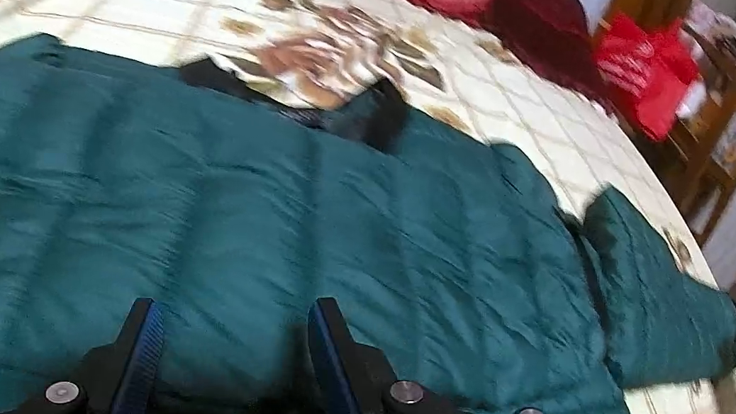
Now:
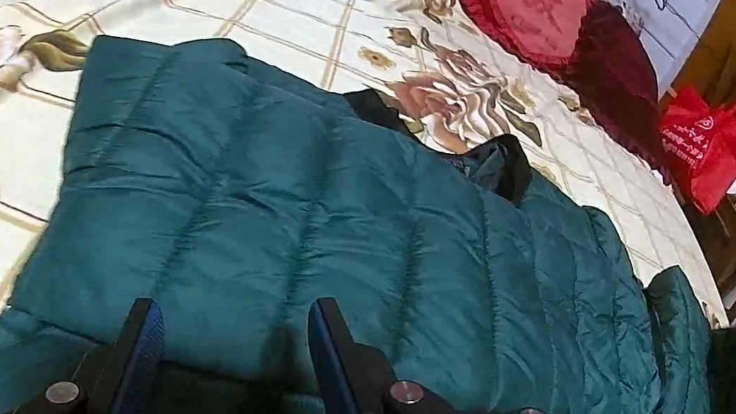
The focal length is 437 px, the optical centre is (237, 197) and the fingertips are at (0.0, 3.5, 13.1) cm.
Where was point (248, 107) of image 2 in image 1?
[40, 95]
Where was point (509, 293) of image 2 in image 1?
[351, 248]
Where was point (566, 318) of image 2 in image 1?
[448, 270]
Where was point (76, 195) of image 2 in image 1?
out of view
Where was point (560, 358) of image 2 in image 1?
[434, 321]
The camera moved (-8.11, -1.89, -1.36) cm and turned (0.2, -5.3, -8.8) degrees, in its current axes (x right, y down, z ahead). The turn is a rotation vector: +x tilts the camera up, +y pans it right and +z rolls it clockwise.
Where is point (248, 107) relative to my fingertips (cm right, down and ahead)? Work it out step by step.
In image 1: (40, 95)
Lens distortion: too large to triangulate
Depth ≈ 22.6 cm
Right of the camera = (x - centre x) × depth / focal length = (248 - 237) × 22.6 / 437 = 0.6 cm
Down from the camera = (y - centre y) × depth / focal length = (107 - 197) × 22.6 / 437 = -4.7 cm
From the fingertips = (right, down, depth) - fingertips = (0.6, -4.7, 22.6) - (0.0, 3.5, 13.1) = (0.6, -8.2, 9.5) cm
Is that point where the fingertips would close? no
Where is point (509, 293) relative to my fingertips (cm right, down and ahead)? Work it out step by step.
In image 1: (351, 248)
Lens distortion: too large to triangulate
Depth ≈ 18.5 cm
Right of the camera ≈ 13.7 cm
Down from the camera ≈ 4.8 cm
From the fingertips = (right, down, depth) - fingertips = (13.7, 4.8, 18.5) - (0.0, 3.5, 13.1) = (13.7, 1.3, 5.4) cm
Is that point where the fingertips would close? no
